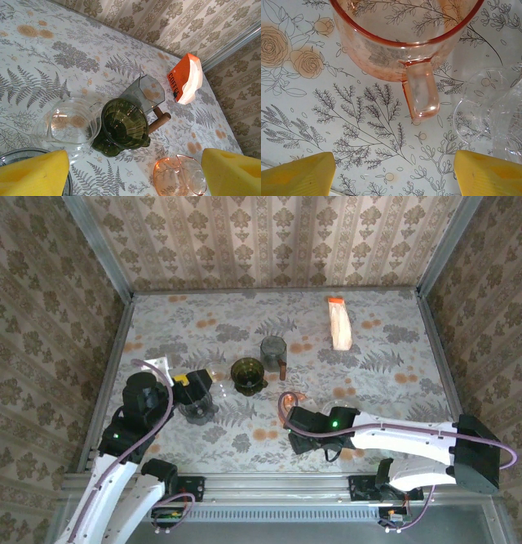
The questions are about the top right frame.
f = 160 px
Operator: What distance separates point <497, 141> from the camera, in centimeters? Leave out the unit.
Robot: 16.2
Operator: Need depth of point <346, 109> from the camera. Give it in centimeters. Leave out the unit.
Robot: 15.8
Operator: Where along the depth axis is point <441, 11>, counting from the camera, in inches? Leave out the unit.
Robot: 5.9
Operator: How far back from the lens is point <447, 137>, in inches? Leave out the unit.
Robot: 6.3
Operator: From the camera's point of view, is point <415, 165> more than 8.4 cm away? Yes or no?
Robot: yes
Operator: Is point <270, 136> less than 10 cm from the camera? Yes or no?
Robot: no
